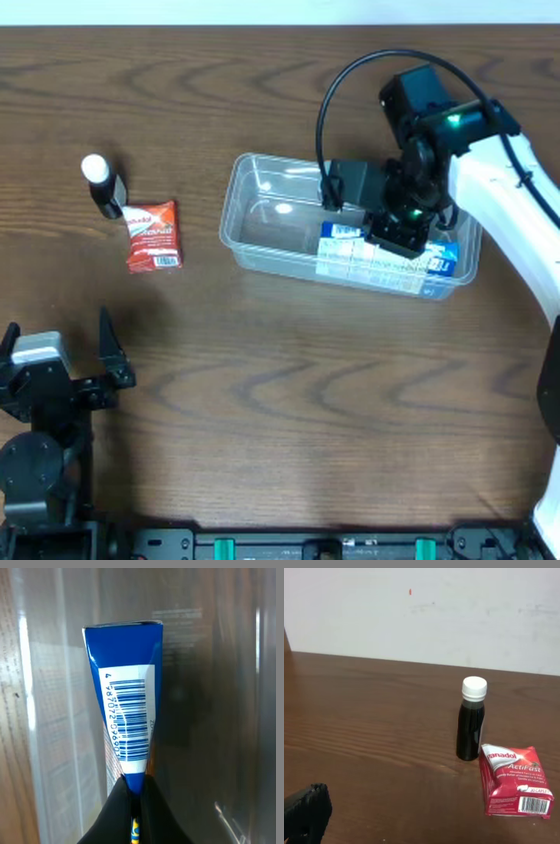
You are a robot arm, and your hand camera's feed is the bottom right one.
1. The white wall located at 502,614 — depth?
(A) 134.3 cm
(B) 83.9 cm
(C) 52.4 cm
(D) 32.7 cm
(C) 52.4 cm
2. Depth of the spot at pixel 383,760 from the viewer?
(A) 24.1 cm
(B) 35.0 cm
(B) 35.0 cm
3. Could you tell me how far apart the spot at pixel 312,675 and the white wall located at 502,614 really are?
(A) 22.2 cm
(B) 45.4 cm
(C) 92.6 cm
(D) 188.9 cm
(B) 45.4 cm
